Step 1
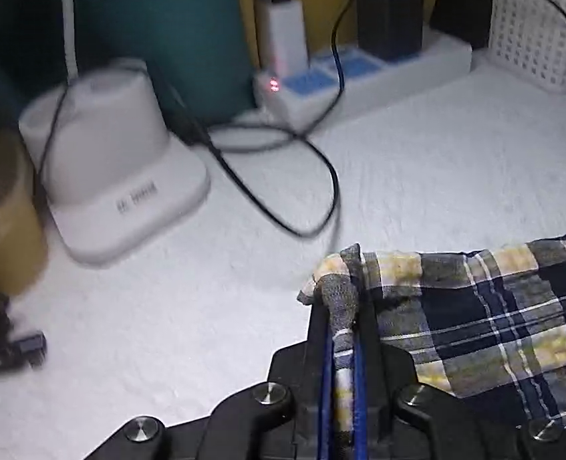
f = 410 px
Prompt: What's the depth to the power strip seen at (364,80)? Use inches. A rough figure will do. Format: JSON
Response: {"result_in": 11}

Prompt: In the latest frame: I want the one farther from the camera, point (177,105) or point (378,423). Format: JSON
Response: {"result": "point (177,105)"}

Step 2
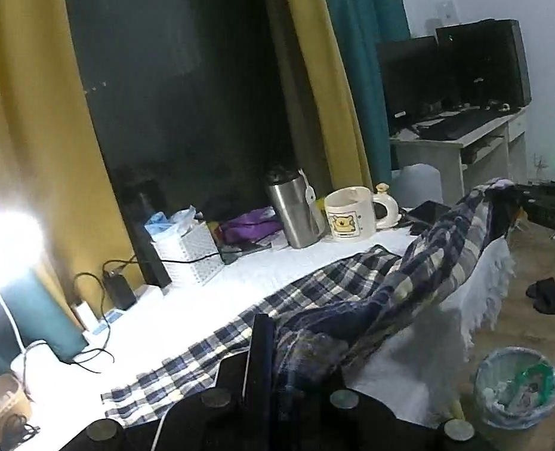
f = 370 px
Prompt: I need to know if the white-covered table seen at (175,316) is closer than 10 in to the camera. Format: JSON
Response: {"result": false}

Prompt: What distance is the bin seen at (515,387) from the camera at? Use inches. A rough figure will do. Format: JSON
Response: {"result_in": 30}

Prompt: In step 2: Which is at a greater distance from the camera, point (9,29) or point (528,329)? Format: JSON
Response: {"result": "point (528,329)"}

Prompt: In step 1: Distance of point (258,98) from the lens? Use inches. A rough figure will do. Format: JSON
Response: {"result_in": 12}

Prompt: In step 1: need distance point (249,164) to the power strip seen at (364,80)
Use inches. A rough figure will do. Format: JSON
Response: {"result_in": 4}

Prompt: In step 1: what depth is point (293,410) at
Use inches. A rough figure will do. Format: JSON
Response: {"result_in": 3}

